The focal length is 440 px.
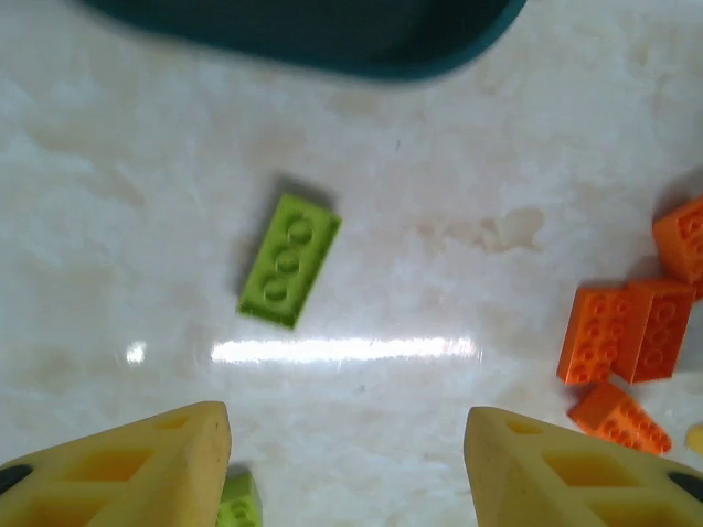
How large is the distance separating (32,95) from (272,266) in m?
0.124

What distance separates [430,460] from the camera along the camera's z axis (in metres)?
0.290

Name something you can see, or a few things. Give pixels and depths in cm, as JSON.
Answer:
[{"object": "teal bin", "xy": [330, 38], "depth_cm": 19.0}, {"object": "desk", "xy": [462, 142], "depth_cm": 22.3}, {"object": "green lego", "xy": [289, 260], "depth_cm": 21.5}]

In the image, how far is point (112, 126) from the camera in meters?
0.188

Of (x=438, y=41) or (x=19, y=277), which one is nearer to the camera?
(x=438, y=41)

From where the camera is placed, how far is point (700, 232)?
249mm

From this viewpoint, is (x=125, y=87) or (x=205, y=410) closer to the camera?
(x=205, y=410)

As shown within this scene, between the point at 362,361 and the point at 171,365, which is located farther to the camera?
the point at 362,361

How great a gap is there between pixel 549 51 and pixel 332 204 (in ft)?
0.434

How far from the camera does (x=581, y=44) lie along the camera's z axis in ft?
0.719

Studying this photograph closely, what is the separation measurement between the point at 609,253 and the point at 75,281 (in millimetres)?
297

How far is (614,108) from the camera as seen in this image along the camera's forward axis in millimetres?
234

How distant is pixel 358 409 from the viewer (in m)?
0.264

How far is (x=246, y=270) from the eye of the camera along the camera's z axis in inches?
8.70

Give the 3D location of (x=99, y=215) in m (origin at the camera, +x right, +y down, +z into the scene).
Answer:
(-0.117, -0.022, 0.198)

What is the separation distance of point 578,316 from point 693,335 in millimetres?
107

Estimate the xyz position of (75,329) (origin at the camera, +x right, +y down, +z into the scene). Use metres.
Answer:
(-0.138, 0.033, 0.213)

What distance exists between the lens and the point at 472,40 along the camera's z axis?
14.5 cm
